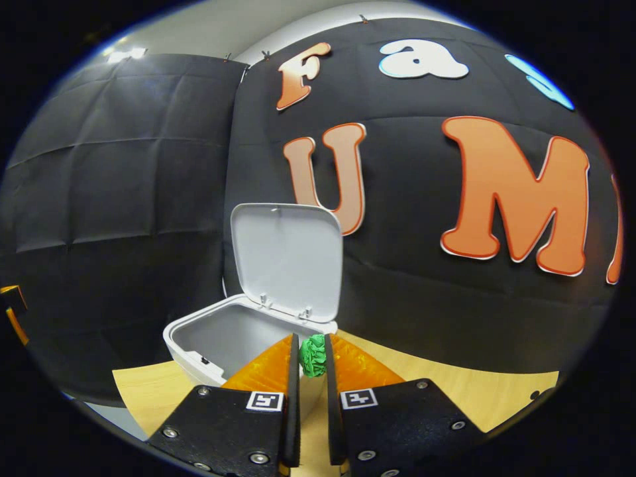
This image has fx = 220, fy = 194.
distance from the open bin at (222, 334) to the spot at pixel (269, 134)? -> about 72.5 cm
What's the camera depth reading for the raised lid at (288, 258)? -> about 31.9 cm
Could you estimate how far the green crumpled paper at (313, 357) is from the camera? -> about 11.7 cm
